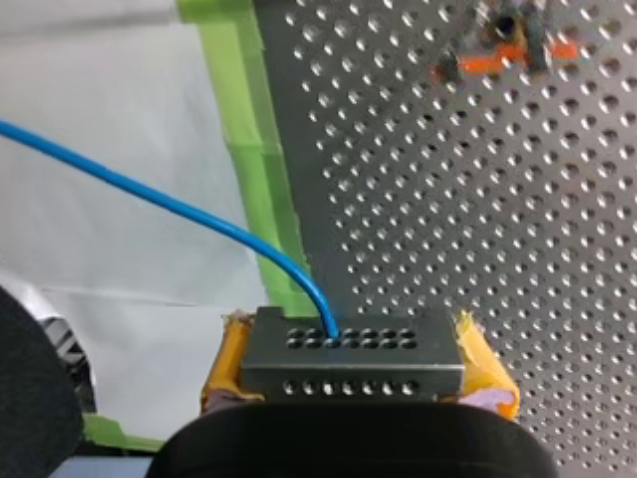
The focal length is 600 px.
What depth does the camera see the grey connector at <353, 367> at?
109 mm
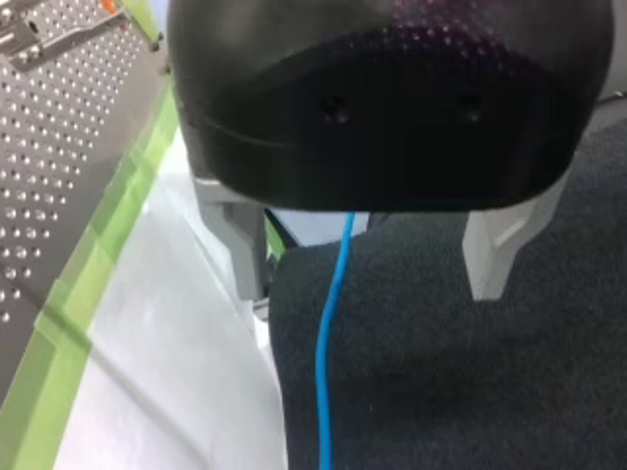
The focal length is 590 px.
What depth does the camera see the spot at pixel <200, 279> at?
668 mm
